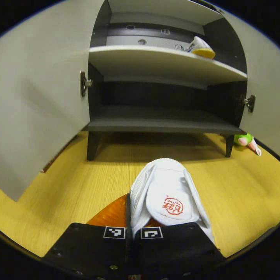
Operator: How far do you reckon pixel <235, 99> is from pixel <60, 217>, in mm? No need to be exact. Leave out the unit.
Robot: 584
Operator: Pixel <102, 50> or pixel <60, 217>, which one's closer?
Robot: pixel <60, 217>
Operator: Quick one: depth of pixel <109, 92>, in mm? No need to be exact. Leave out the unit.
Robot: 463
